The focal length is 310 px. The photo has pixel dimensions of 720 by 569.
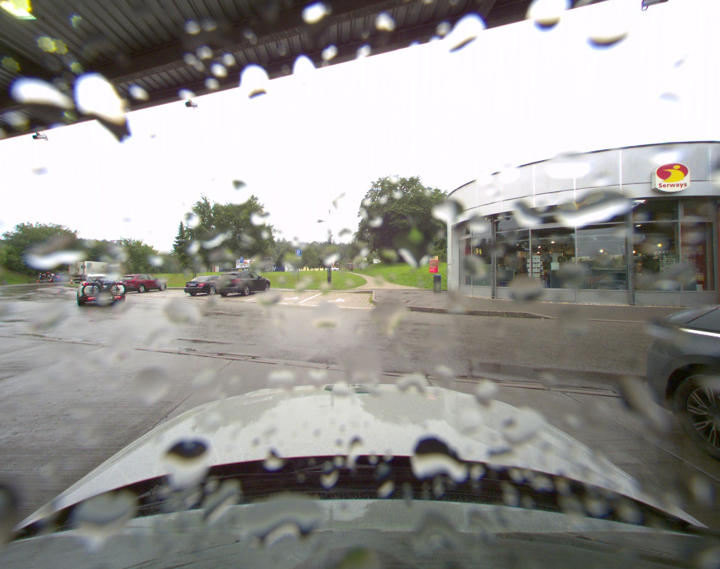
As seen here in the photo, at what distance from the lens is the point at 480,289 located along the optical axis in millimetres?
15097

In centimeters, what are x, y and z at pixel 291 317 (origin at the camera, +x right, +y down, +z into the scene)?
(-223, 105, 999)

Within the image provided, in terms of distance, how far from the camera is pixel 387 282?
992 inches

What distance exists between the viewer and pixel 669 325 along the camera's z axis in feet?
9.68

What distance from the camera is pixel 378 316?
390 inches

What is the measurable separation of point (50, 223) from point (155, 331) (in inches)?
2874

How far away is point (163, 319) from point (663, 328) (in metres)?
11.8

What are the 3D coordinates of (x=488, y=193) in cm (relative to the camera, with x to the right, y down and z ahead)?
(565, -401, 1384)

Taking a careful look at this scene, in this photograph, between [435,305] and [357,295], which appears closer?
[435,305]

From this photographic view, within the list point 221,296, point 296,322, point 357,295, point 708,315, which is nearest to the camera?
point 708,315

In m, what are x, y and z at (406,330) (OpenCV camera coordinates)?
(1.11, 1.08, 7.68)

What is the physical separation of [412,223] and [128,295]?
118 ft

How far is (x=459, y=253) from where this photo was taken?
55.8 ft

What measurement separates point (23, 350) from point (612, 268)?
16.9 meters

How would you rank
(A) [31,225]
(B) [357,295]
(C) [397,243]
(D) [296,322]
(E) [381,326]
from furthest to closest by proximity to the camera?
(A) [31,225]
(C) [397,243]
(B) [357,295]
(D) [296,322]
(E) [381,326]

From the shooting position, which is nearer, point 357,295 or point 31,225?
point 357,295

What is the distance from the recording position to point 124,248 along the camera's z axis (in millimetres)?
66513

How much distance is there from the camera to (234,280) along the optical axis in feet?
63.6

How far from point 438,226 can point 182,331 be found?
37787 millimetres

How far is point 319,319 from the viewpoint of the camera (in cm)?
965

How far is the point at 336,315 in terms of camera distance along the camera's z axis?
10236 millimetres

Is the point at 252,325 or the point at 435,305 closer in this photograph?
the point at 252,325

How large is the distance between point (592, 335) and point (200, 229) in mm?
53808
